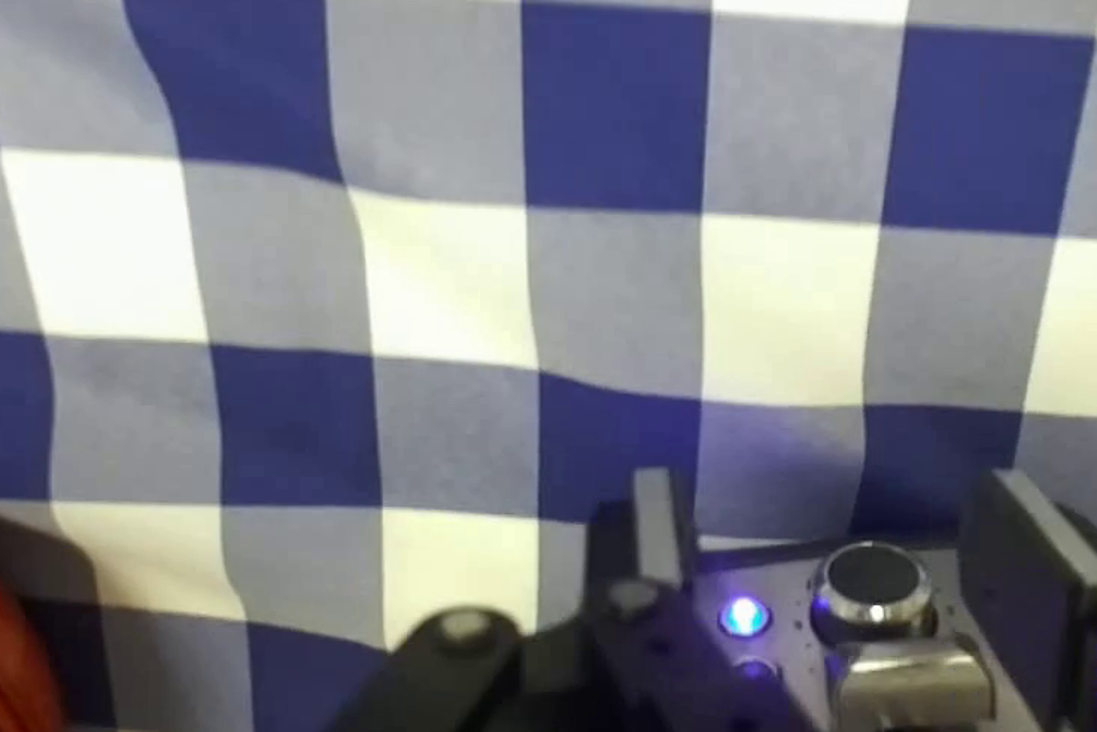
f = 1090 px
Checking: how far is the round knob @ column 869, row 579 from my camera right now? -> 230 millimeters
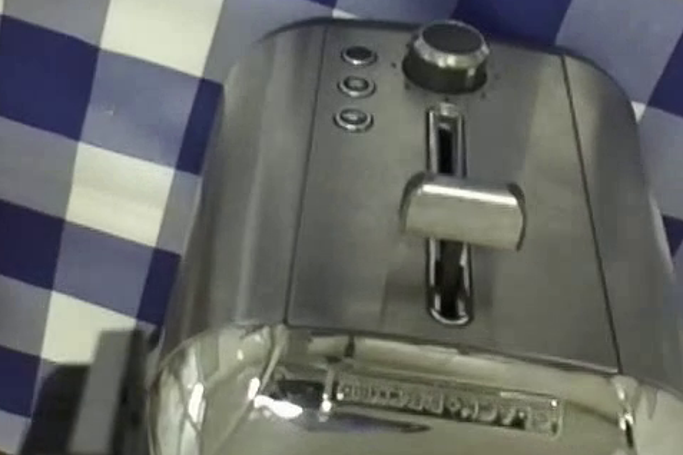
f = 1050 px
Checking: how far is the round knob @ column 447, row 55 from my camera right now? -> 323 millimeters
